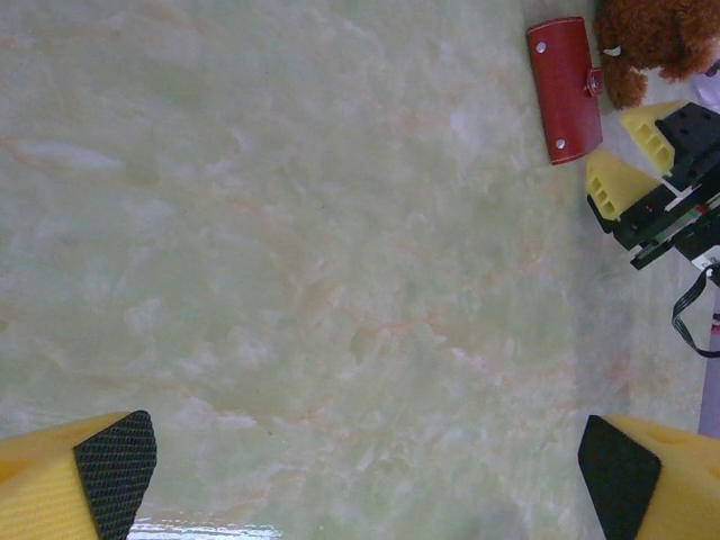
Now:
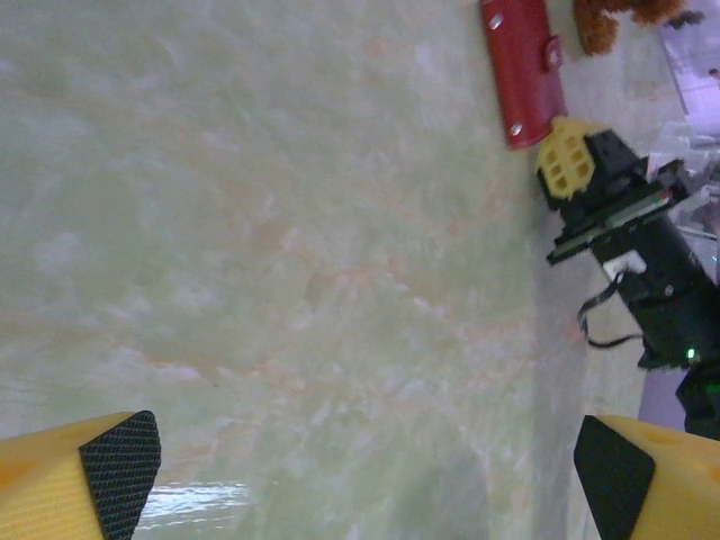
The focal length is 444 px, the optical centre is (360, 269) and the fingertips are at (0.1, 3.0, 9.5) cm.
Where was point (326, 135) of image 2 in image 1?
[370, 202]
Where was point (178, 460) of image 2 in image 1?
[235, 503]
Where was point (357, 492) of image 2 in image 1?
out of view
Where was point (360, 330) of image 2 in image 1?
[402, 380]
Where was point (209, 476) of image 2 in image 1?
[262, 519]
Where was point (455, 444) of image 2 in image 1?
[495, 495]
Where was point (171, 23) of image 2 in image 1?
[241, 115]
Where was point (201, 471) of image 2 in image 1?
[255, 514]
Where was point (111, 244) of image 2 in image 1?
[187, 307]
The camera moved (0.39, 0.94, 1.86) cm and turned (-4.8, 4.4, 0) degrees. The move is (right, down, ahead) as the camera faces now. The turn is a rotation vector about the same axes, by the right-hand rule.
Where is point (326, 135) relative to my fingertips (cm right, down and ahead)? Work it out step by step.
In image 1: (370, 202)
Lens distortion: small
With the camera's turn undone = (370, 202) rotated by (4.8, -4.4, 0) degrees = (336, 163)
Disparity in y = 163 - 135 = 28 px
Pixels from centre = 163 - 269 = -106 px
Depth = (focal length · move down - pixels from centre · move ahead) / disparity = (444 · 0.94 - (-106) · 1.86) / 28 = (417.36 - (-197.16)) / 28 = 614.52 / 28 = 21.9 cm
Right of the camera = (x - centre x) · depth / focal length = (326 - 360) · 21.9 / 444 = -1.7 cm
Down from the camera = (y - centre y) · depth / focal length = (135 - 269) · 21.9 / 444 = -6.6 cm
Offset = (right, down, depth) - fingertips = (-1.7, -6.6, 21.9) - (0.1, 3.0, 9.5) = (-1.8, -9.6, 12.4) cm
Between the fingers? no
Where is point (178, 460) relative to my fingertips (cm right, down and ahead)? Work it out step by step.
In image 1: (235, 503)
Lens distortion: small
With the camera's turn undone = (235, 503) rotated by (4.8, -4.4, 0) degrees = (203, 462)
Disparity in x = 203 - 178 = 25 px
Pixels from centre = 203 - 360 = -157 px
Depth = (focal length · move right - pixels from centre · move ahead) / disparity = (444 · 0.39 - (-157) · 1.86) / 25 = (173.16 - (-292.02)) / 25 = 465.18 / 25 = 18.6 cm
Right of the camera = (x - centre x) · depth / focal length = (178 - 360) · 18.6 / 444 = -7.6 cm
Down from the camera = (y - centre y) · depth / focal length = (460 - 269) · 18.6 / 444 = 8.0 cm
Offset = (right, down, depth) - fingertips = (-7.6, 8.0, 18.6) - (0.1, 3.0, 9.5) = (-7.7, 5.0, 9.1) cm
Between the fingers? no
